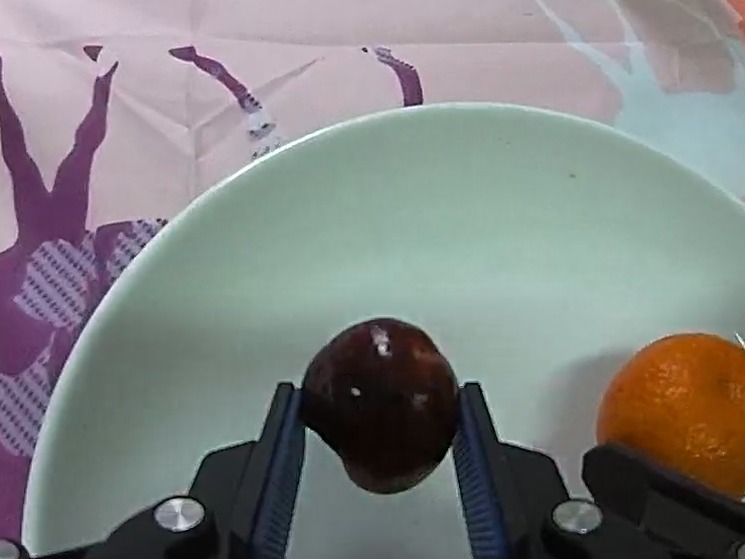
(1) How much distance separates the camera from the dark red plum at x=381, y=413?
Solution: I'd estimate 10.8 cm.
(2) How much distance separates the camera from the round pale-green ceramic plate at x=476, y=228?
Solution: I'd estimate 18.5 cm.
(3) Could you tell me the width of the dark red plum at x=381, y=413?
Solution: That'd be about 2.7 cm.
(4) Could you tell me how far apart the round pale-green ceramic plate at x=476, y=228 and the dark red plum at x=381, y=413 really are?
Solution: It's about 9.0 cm.
